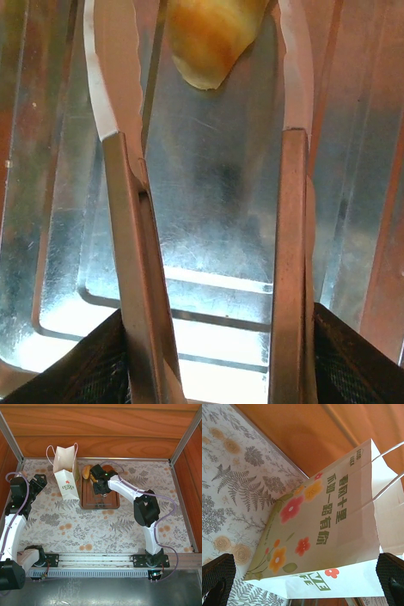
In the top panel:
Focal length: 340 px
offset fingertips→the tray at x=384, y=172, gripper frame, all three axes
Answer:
Right: 8.5 cm; up: 1.2 cm; forward: 8.9 cm.
